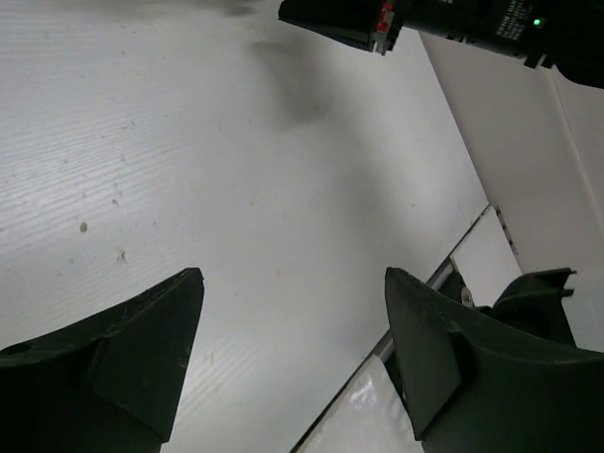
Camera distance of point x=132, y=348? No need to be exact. 9 centimeters
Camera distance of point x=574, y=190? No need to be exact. 57 centimeters
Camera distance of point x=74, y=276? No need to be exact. 22 centimeters
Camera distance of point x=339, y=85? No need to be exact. 43 centimeters
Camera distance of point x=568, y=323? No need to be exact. 31 centimeters
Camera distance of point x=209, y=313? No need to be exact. 27 centimeters
